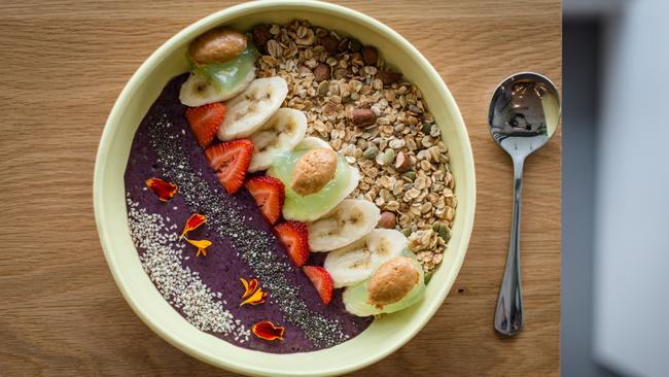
> Estimate the physical length of the banana slice at pixel 363,256 from the picture. Give it in m. Round it. Just the number.
0.05
> What is the longest dimension of the metal spoon at pixel 519,140 (m)? Round it. Just the number.
0.17
> Does the strawberry slice at pixel 231,162 have a width larger than 0.01 metres? Reply YES or NO.
YES.
